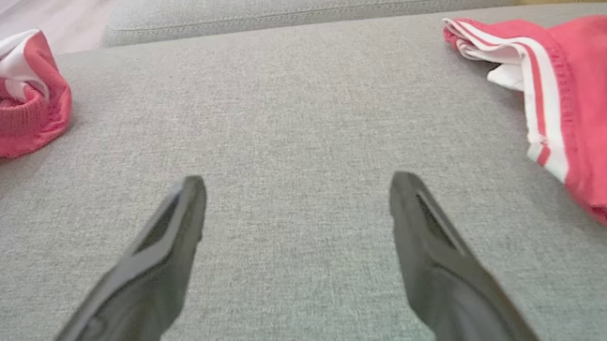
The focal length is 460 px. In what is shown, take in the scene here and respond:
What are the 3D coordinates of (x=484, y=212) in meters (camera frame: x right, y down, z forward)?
(0.079, 0.018, 0.206)

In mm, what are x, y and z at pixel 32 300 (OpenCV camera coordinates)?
(-111, 53, 187)

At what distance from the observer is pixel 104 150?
26.0cm

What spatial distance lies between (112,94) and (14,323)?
0.180 metres

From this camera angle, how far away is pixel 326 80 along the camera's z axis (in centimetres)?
30.8

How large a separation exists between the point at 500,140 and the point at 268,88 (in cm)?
14.5

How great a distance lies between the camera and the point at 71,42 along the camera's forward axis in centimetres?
152.9

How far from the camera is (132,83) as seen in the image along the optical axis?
1.081 feet

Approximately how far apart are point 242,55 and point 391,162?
0.573 ft

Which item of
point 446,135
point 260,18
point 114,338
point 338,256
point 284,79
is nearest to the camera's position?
point 114,338

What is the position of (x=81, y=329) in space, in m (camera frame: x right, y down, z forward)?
(-0.034, 0.024, 0.070)

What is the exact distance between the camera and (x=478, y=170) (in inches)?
8.89

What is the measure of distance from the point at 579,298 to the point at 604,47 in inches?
5.56

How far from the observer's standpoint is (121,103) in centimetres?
30.3

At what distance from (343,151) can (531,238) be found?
96 mm

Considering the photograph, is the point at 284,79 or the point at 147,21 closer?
the point at 284,79

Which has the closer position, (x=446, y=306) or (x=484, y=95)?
(x=446, y=306)

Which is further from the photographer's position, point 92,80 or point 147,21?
point 147,21

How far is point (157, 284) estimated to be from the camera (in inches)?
3.18

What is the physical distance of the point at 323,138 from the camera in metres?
0.253

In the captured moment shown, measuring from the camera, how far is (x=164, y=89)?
1.033 feet

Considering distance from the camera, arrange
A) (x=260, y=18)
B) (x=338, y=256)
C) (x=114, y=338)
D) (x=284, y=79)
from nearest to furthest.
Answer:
(x=114, y=338), (x=338, y=256), (x=284, y=79), (x=260, y=18)

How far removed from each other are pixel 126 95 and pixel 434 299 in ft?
0.926
